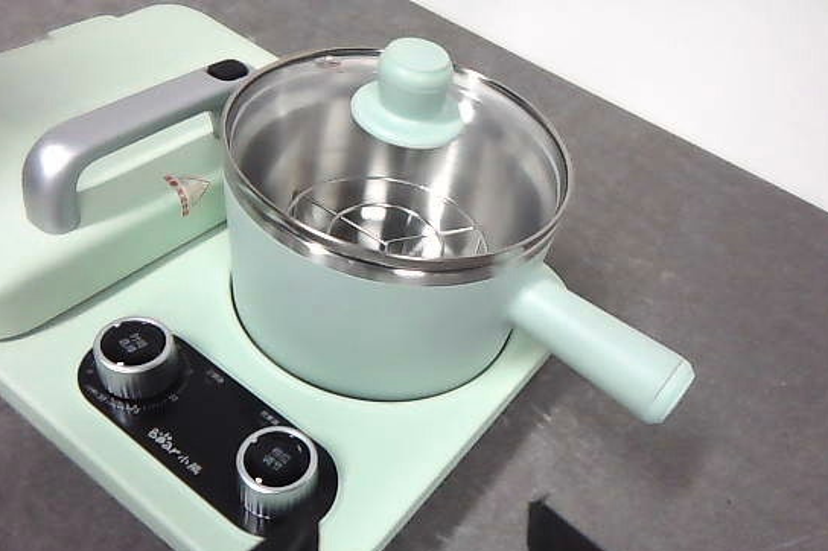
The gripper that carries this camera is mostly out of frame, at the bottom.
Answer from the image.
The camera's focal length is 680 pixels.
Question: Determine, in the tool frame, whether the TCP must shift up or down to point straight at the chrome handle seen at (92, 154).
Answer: up

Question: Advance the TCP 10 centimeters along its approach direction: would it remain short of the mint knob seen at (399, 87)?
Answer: yes

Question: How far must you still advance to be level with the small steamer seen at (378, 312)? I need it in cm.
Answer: 16.7

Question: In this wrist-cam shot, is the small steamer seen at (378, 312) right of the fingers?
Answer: no

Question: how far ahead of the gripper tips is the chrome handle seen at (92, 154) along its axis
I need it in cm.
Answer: 21.6

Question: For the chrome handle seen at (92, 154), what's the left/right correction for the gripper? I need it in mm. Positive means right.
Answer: -147

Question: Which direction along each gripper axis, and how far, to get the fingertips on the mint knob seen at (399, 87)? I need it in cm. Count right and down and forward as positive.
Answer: (-1.0, -7.5, 20.0)

